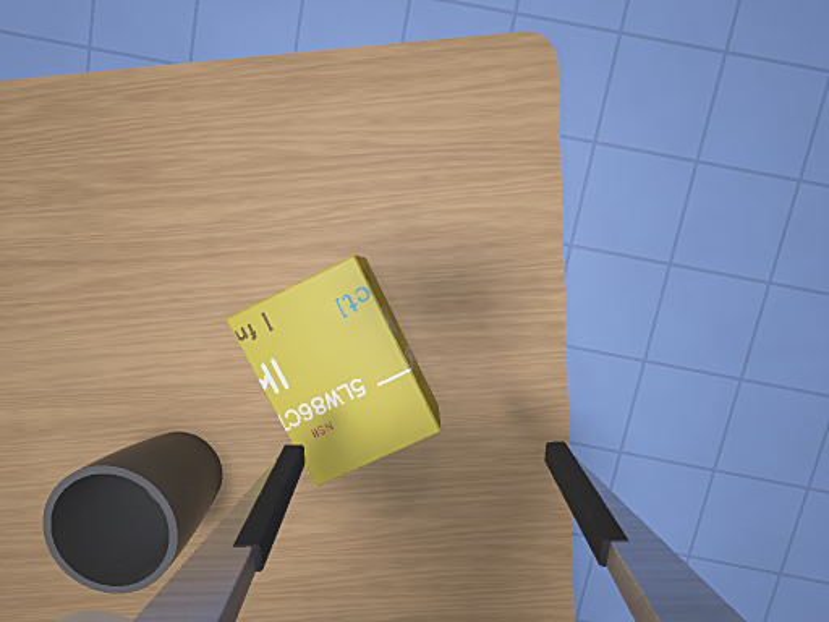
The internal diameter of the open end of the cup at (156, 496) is 5.3 cm.
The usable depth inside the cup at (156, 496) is 4.5 cm.
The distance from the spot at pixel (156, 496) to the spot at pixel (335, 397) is 8.7 cm.
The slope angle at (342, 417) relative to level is 0°.
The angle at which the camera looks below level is 84°.
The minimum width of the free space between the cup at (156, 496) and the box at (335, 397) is 5.4 cm.
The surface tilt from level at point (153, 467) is 87°.
